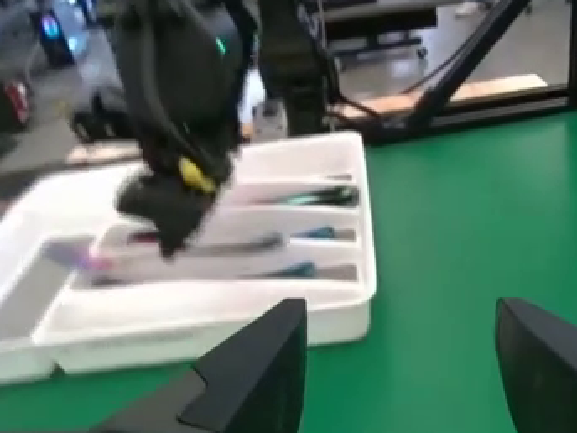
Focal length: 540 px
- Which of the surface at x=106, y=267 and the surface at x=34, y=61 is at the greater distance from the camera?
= surface at x=34, y=61
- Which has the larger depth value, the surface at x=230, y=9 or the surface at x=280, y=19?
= surface at x=280, y=19
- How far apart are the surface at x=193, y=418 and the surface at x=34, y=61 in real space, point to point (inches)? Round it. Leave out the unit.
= 212
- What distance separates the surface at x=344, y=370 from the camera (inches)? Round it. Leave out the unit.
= 16
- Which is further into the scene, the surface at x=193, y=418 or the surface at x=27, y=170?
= surface at x=27, y=170
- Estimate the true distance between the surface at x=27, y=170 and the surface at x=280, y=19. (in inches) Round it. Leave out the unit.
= 118
